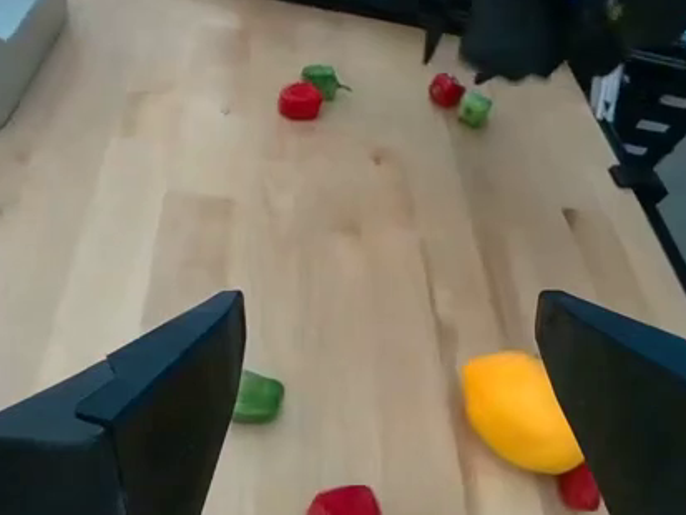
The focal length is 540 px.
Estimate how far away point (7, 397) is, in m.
0.273
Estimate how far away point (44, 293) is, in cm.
31.3
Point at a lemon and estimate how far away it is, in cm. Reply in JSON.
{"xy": [514, 411], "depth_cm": 29.0}
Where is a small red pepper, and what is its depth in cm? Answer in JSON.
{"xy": [447, 90], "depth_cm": 51.3}
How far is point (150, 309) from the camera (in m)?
0.322
